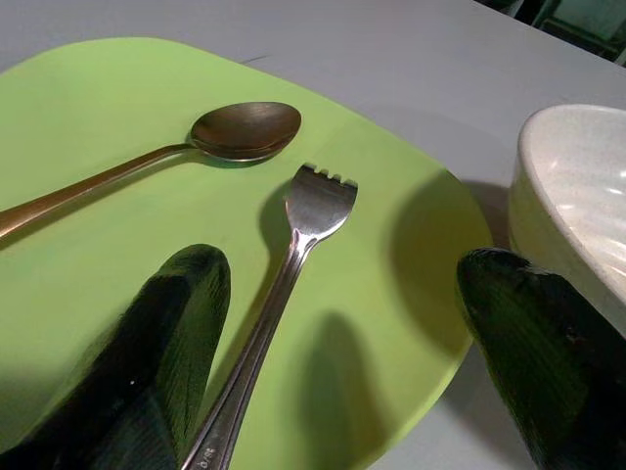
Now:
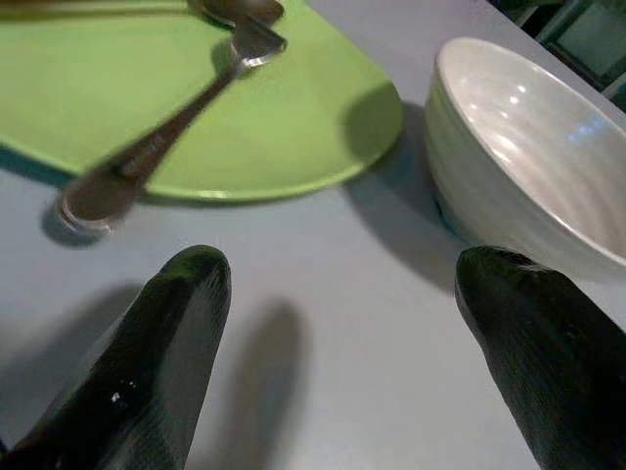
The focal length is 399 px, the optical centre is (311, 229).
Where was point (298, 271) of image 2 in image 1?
out of view
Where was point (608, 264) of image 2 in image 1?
out of view
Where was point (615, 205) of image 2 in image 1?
out of view
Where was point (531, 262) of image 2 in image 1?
on the gripper
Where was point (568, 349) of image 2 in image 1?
on the gripper
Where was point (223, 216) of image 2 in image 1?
out of view
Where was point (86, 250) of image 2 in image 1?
out of view
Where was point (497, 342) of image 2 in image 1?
on the gripper
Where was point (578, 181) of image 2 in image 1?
out of view
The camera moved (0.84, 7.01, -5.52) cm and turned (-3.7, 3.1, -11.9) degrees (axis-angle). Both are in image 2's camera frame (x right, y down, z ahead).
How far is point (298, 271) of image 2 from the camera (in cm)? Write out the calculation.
Match in image 1: out of view, so can't triangulate
Depth ≈ 14.7 cm
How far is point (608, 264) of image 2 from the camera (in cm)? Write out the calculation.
Match in image 1: out of view, so can't triangulate
Depth ≈ 13.0 cm
